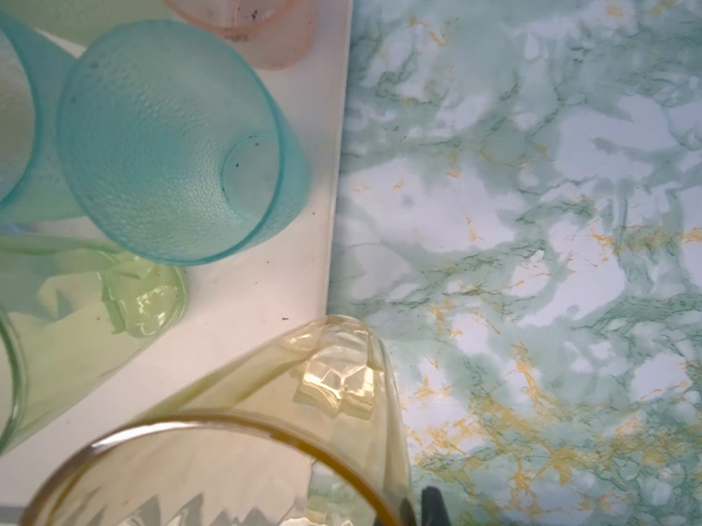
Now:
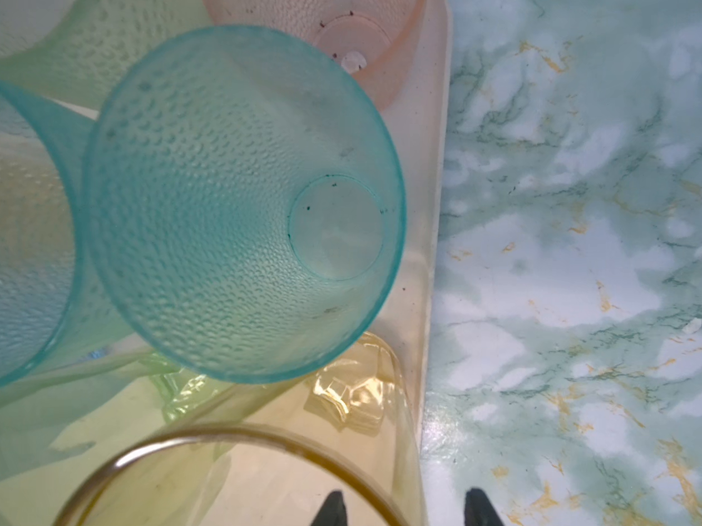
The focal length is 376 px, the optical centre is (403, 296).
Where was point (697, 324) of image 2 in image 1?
[540, 255]
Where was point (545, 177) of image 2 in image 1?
[428, 130]
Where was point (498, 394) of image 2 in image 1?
[389, 304]
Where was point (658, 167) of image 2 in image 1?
[515, 129]
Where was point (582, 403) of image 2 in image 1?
[454, 313]
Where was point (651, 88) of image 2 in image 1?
[510, 66]
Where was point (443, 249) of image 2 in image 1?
[346, 183]
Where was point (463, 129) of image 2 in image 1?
[364, 84]
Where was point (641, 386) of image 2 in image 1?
[498, 301]
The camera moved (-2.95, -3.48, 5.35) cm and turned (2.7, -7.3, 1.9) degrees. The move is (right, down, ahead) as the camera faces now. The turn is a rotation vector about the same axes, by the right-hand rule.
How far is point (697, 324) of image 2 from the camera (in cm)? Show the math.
Same point in image 1: (540, 255)
Lens distortion: small
Corrected for the turn = (540, 255) rotated by (-2.7, 7.3, -1.9) degrees = (595, 265)
Parallax in x = 595 - 697 = -102 px
Pixels from centre = 595 - 403 = 192 px
Depth = (focal length * move right - pixels from centre * move ahead) / parallax = (376 * (-2.95) - 192 * 5.35) / (-102) = (-1109.2 - 1027.2) / (-102) = -2136.4 / (-102) = 20.9 cm
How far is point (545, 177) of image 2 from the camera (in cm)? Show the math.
Same point in image 1: (428, 130)
Lens distortion: small, but non-square pixels can throw off triangulation
Estimated depth ~ 20.1 cm
